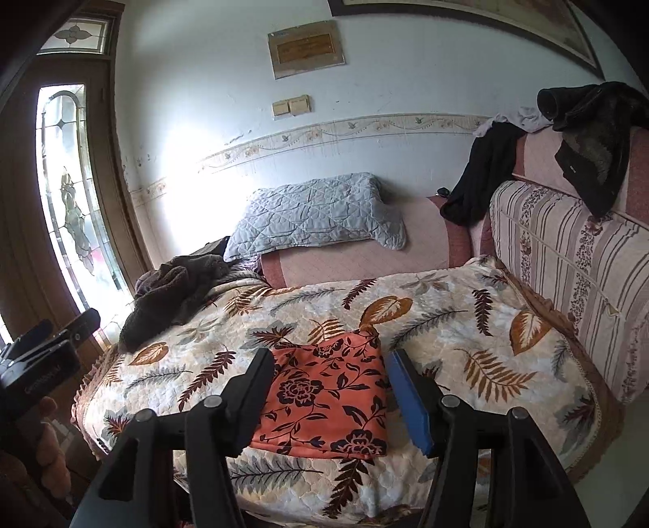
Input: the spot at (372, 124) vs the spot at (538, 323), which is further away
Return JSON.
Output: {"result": "spot at (372, 124)"}
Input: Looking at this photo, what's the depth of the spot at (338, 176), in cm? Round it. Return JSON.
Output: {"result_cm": 103}
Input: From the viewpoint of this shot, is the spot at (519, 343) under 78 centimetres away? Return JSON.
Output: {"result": true}
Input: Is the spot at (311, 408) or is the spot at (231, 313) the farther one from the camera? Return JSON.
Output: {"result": "spot at (231, 313)"}
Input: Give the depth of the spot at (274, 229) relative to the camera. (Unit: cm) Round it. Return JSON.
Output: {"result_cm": 83}
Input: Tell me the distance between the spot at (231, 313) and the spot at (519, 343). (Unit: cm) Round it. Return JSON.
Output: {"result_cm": 83}
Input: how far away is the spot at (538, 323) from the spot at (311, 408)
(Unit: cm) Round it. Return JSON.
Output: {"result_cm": 55}
